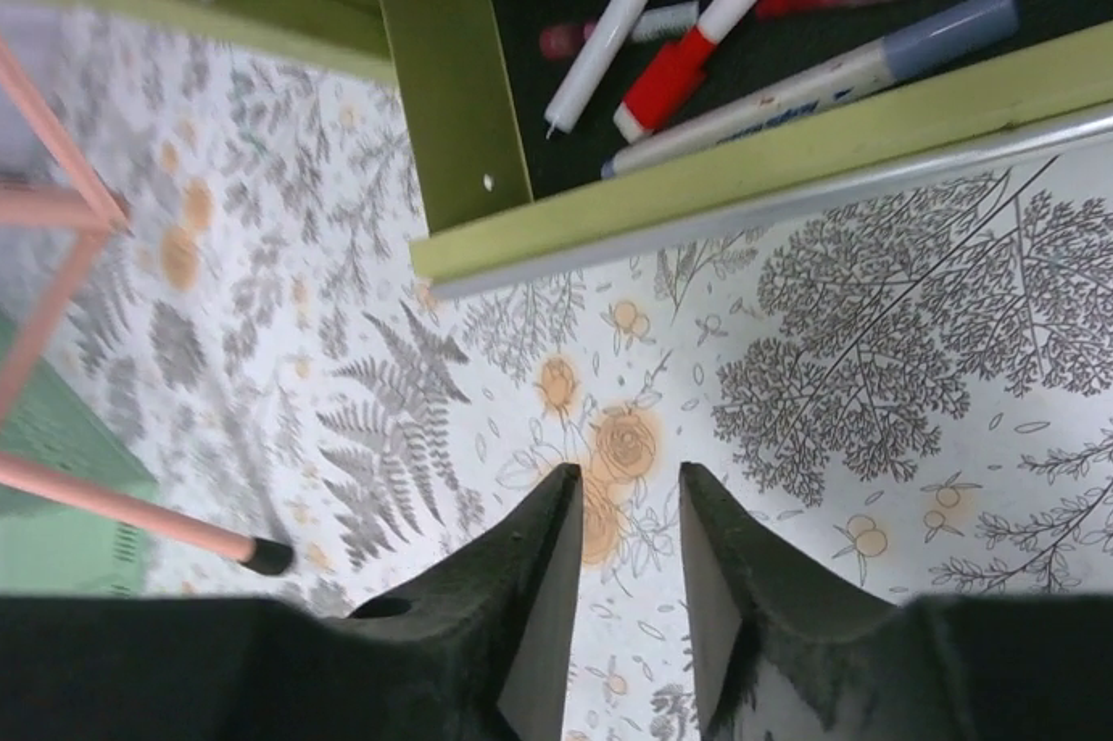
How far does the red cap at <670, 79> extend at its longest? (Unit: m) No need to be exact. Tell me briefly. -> Best guess, 0.03 meters.
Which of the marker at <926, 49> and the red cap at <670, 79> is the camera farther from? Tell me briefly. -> My answer is the red cap.
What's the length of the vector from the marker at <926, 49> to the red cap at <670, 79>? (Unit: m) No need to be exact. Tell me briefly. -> Roughly 0.07 meters.
